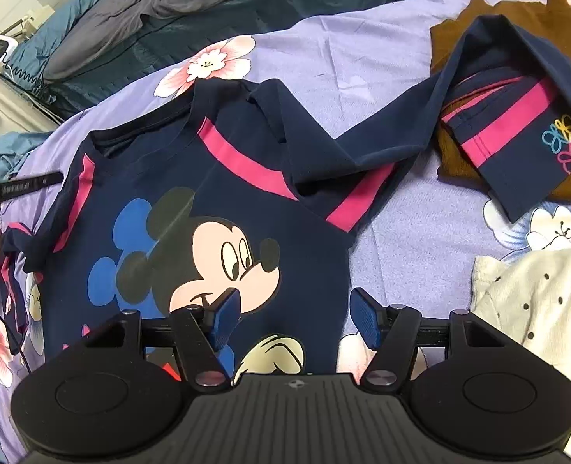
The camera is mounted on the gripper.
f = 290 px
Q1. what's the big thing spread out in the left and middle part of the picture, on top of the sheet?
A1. it's a long-sleeved top with a mickey mouse print on the front.

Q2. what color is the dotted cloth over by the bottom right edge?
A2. it's cream with small dark dots.

Q3. In this image, which is closer: the purple sheet @ (325, 60) or the point at (536, 223)? Answer in a sentence.
A3. The point at (536, 223) is in front.

Q4. Depth check: which is nearer the camera, the point at (396, 57) or the point at (392, 333)? Tell me briefly.
A4. The point at (392, 333), I think.

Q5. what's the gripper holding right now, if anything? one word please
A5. nothing

